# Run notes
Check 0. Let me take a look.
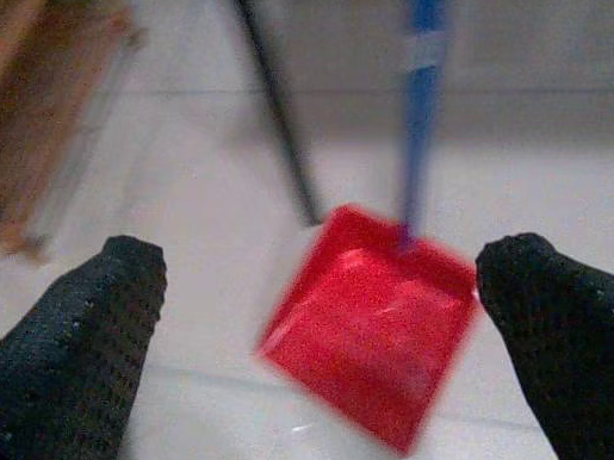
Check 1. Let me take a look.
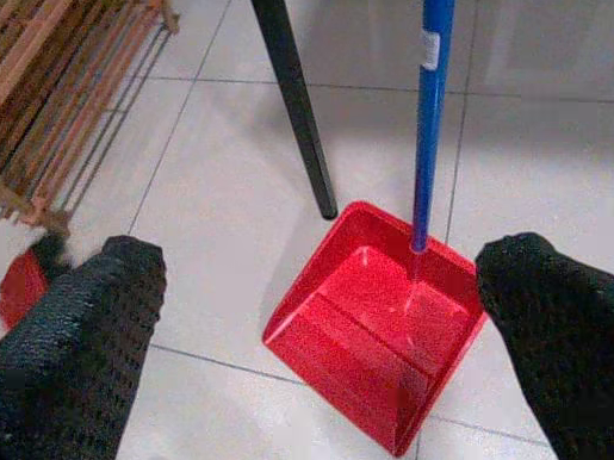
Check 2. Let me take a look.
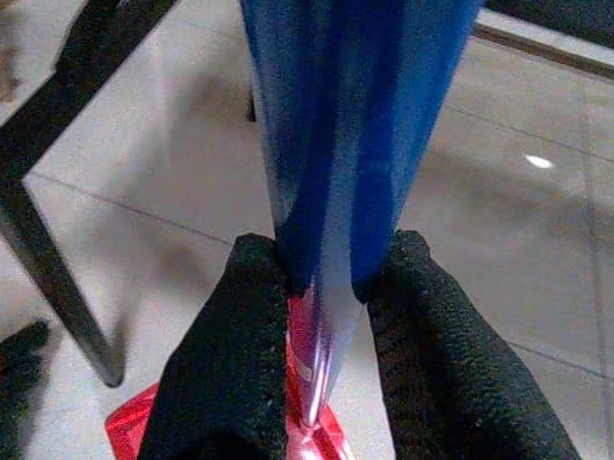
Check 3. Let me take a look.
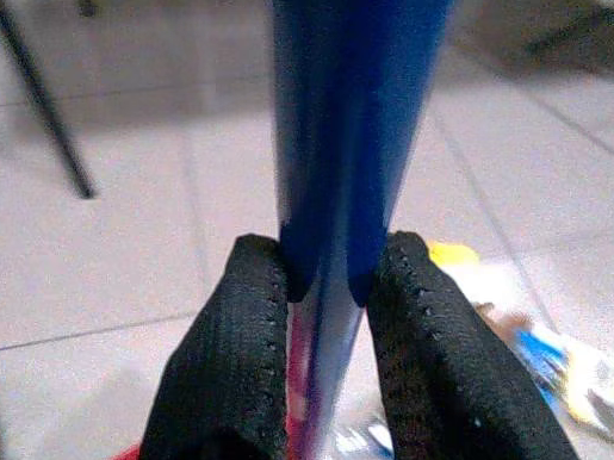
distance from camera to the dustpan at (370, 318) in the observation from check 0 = 71.0 centimetres.
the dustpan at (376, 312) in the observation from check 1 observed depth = 71.4 centimetres.
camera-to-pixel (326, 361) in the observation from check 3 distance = 12.0 centimetres.
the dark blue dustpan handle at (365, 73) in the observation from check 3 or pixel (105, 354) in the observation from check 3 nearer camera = The dark blue dustpan handle at (365, 73) in the observation from check 3.
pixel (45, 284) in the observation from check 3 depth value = 77.0 centimetres.
